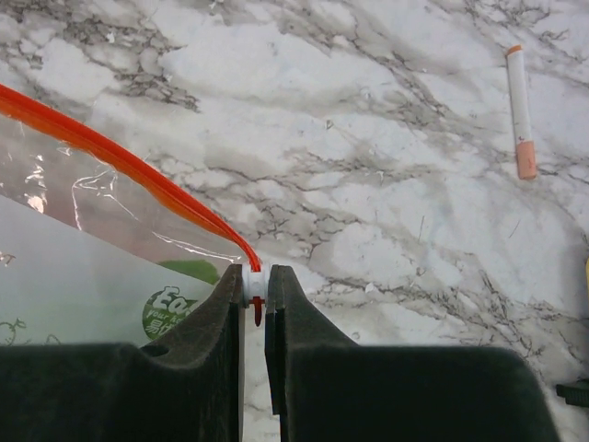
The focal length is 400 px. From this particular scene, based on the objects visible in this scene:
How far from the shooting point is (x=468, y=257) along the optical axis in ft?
1.059

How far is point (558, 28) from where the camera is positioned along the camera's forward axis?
388 millimetres

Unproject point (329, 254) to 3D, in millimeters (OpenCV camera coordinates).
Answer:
(26, 26, 303)

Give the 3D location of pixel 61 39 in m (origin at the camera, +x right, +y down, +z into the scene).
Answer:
(-0.180, -0.140, 0.300)

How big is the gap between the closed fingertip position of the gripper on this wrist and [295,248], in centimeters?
15.2

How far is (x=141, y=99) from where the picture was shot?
301 mm

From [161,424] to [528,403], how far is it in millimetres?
33

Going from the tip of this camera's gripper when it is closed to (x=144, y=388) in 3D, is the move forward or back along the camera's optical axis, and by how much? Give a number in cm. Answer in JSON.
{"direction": "back", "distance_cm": 11.5}

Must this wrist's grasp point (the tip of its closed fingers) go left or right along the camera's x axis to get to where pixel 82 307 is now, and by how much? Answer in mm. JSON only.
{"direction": "left", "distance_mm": 64}

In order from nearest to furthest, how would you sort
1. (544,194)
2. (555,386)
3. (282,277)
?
(282,277) → (555,386) → (544,194)

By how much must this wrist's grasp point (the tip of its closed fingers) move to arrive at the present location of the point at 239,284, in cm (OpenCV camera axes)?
(-0.4, 0.0, -2.8)

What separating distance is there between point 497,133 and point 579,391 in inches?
8.27

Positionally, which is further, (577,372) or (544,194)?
(544,194)

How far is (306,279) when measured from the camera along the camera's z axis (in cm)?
29.6

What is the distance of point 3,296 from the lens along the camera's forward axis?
0.137 m

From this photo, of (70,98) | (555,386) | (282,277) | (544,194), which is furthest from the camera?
(544,194)

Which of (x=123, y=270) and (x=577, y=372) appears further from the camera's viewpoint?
(x=577, y=372)

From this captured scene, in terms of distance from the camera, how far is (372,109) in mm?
334

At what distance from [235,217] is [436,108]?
19.7 cm

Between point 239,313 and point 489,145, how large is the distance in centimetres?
32.2

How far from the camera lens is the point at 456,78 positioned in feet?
1.166

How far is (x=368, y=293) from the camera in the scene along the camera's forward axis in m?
0.303

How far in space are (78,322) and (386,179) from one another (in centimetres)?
25.0

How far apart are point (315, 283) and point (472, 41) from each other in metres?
0.264

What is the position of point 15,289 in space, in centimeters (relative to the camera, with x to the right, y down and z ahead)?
(-10.0, 2.5, 13.8)

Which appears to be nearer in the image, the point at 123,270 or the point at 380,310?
the point at 123,270

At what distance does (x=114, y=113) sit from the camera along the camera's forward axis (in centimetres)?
29.5
